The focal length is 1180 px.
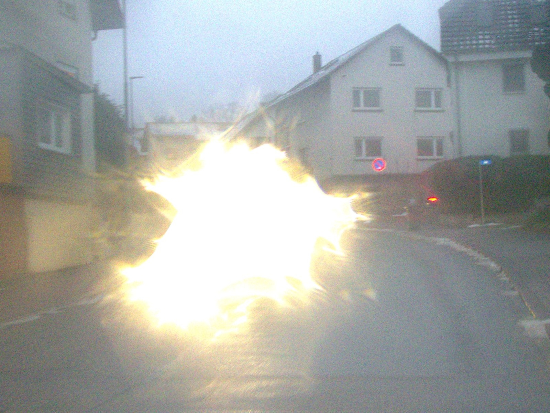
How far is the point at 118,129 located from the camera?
3948 centimetres

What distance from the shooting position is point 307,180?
2766 inches

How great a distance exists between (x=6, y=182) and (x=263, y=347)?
41.0 ft

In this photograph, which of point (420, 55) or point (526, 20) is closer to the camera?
point (526, 20)

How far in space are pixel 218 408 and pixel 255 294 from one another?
971cm

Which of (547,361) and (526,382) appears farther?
(547,361)

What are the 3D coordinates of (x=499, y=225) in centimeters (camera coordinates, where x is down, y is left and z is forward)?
(68, -805, 4220)

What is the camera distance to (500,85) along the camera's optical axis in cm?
4746

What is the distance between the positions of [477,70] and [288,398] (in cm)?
4031

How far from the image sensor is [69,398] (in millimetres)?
9078

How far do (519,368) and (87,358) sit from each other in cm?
407

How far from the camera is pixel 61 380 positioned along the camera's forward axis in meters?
9.93

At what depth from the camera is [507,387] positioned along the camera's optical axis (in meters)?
8.99

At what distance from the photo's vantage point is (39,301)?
1730cm

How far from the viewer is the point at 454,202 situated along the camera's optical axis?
45.5m

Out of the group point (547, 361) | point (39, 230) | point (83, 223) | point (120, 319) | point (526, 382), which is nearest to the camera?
point (526, 382)

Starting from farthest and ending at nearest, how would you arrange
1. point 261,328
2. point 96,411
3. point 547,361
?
point 261,328
point 547,361
point 96,411

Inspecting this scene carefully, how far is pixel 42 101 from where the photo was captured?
23.8 meters

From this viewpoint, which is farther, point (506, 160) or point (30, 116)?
point (506, 160)

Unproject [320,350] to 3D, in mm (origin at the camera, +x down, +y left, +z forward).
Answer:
(1383, -438, 11363)

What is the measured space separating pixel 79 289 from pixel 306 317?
523 cm

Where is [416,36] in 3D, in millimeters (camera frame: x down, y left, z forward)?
(-10288, -8592, 71681)

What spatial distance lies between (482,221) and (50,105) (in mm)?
21613
